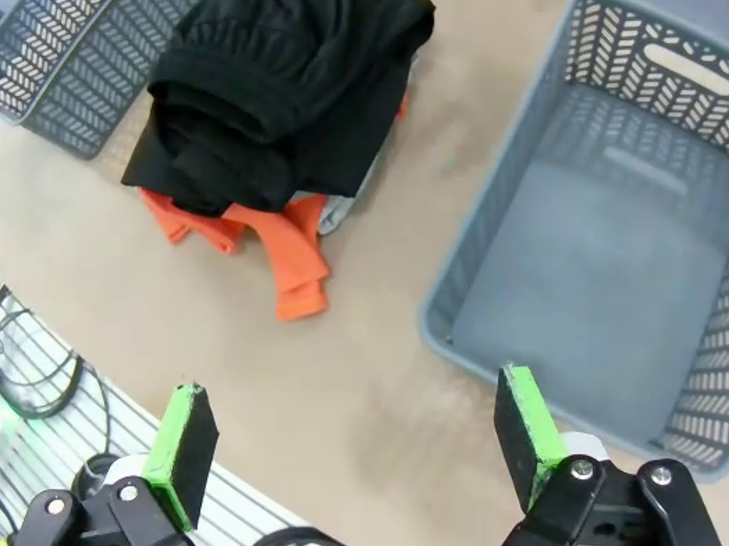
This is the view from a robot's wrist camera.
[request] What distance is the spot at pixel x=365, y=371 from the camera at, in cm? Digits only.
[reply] 41.7
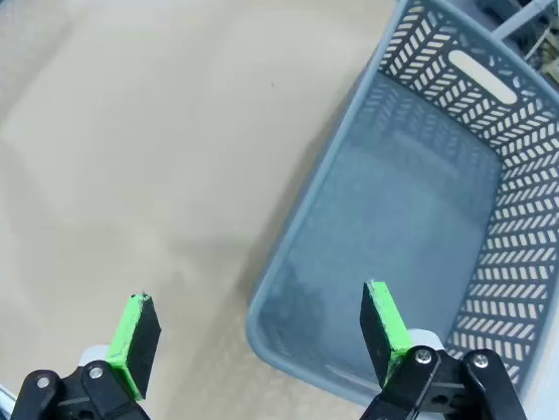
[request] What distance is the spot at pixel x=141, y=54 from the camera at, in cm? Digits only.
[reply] 32.8
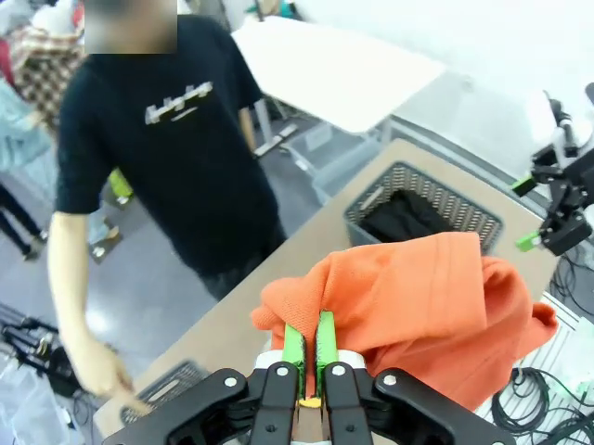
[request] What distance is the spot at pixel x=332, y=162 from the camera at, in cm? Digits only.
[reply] 199.2
